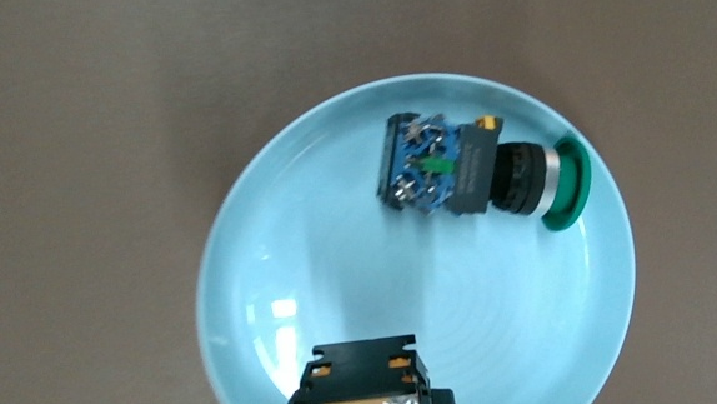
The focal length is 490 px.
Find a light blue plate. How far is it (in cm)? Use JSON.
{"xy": [515, 308], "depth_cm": 22.6}
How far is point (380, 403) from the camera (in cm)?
14.0
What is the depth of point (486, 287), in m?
0.22
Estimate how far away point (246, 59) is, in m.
0.18
